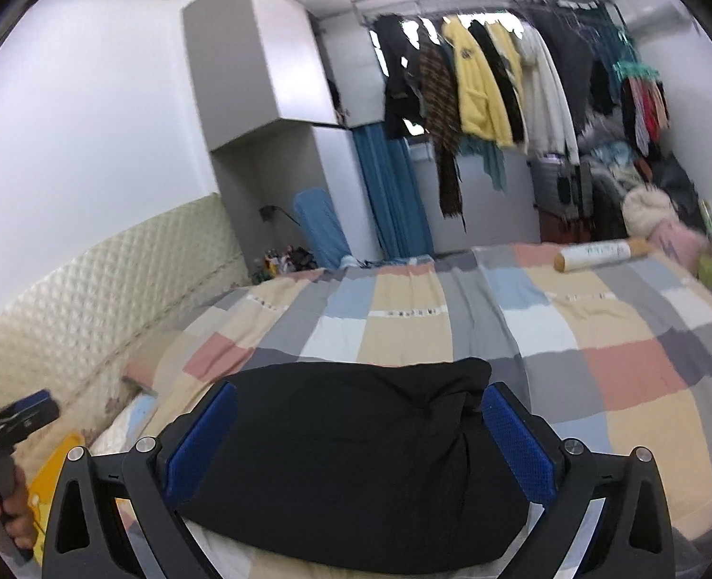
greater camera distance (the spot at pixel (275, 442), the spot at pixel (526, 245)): the spot at pixel (526, 245)
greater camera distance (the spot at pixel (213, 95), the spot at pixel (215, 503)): the spot at pixel (213, 95)
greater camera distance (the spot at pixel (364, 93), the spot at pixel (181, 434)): the spot at pixel (364, 93)
